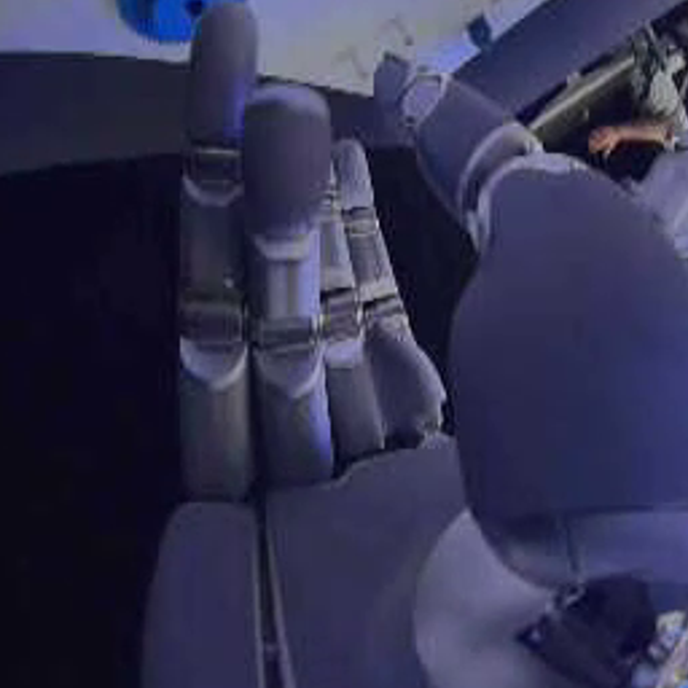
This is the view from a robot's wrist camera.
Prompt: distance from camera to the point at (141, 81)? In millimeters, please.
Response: 176 millimeters

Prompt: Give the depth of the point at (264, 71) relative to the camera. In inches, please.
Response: 8.2 inches

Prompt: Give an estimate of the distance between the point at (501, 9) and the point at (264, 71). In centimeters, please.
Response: 21.3 centimeters

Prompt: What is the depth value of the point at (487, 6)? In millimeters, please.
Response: 228 millimeters

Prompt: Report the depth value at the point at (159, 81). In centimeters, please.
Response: 18.5 centimeters

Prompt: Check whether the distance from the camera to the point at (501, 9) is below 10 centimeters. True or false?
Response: False

